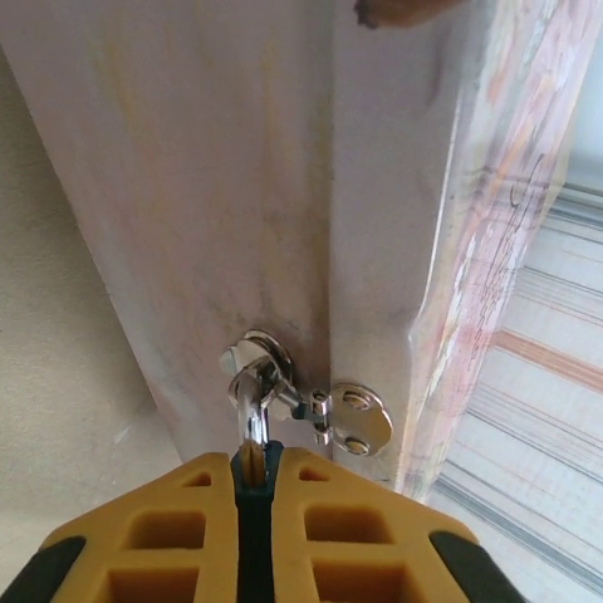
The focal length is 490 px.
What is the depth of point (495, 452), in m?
0.659
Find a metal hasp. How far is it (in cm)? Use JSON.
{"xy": [347, 415], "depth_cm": 9.7}
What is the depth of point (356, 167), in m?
0.065
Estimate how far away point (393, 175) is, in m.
0.062
